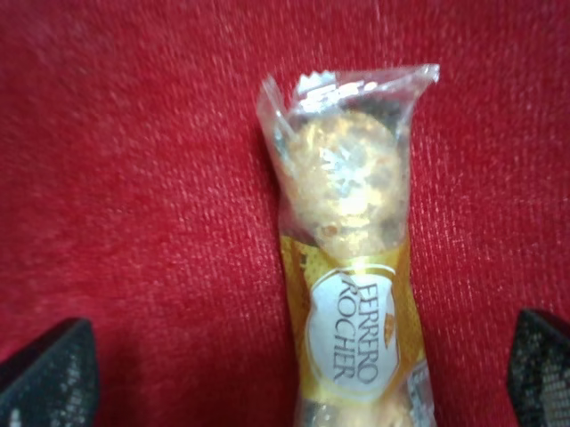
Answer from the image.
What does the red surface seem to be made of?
It seems to be made of a soft woven or knitted fabric.
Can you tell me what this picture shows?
A Ferrero Rocher packet in a clear and gold wrapper lies on a red fabric surface, with two dark gripper fingertips at the lower edges.
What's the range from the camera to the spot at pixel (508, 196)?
Approximately 169mm.
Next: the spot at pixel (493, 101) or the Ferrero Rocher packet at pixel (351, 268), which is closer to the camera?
The Ferrero Rocher packet at pixel (351, 268).
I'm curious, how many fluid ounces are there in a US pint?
There are 16 US fluid ounces in a US pint.
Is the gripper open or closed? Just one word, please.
Open
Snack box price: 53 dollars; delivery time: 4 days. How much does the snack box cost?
53 dollars
